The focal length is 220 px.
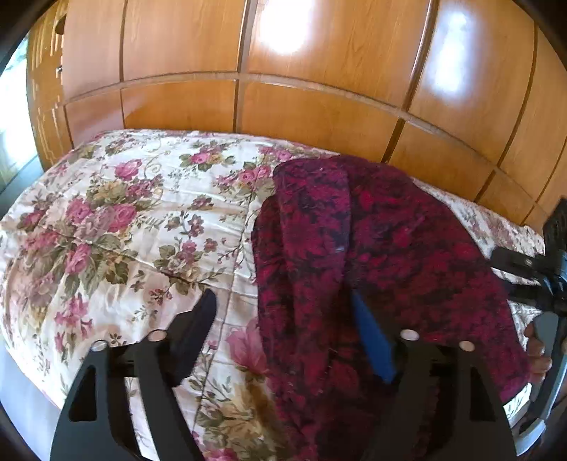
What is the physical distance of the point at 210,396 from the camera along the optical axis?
133 millimetres

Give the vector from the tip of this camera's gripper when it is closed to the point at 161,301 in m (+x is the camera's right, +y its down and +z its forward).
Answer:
(-0.118, 0.029, 0.052)

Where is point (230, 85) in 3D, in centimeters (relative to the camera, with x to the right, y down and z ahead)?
(-12.4, -35.5, 41.6)

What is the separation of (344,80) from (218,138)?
1.014 feet

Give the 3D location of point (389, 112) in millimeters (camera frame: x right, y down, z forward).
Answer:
(253, -294, 410)

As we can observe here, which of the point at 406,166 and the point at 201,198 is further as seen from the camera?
the point at 406,166

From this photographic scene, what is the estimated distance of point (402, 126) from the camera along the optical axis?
0.43m

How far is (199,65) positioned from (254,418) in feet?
2.05

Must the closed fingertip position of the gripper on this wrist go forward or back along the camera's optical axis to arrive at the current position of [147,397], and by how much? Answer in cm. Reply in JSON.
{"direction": "back", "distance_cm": 8.9}

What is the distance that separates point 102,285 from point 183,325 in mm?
181

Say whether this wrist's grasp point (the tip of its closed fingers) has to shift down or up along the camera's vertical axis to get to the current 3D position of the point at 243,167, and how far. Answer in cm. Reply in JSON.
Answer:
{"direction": "up", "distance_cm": 15.2}

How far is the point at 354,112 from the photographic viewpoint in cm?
43.3

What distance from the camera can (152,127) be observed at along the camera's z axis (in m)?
0.49

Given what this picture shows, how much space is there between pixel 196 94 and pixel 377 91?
435 mm

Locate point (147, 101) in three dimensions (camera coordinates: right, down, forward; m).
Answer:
(-0.376, -0.374, 0.434)

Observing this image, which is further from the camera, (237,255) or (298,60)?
(298,60)

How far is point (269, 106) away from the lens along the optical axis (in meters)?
0.45

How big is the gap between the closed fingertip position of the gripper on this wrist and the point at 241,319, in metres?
0.08

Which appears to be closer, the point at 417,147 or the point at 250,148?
the point at 250,148

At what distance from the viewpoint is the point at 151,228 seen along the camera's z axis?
24.1 cm

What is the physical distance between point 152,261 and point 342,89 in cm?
49.0

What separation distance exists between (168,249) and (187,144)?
0.26 m

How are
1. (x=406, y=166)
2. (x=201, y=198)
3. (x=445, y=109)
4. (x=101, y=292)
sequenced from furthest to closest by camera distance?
1. (x=406, y=166)
2. (x=445, y=109)
3. (x=201, y=198)
4. (x=101, y=292)

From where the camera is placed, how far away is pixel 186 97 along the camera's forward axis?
0.43m

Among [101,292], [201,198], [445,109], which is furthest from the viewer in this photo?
[445,109]

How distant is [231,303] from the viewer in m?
0.20

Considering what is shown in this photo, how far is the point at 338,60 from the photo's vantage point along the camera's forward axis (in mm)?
347
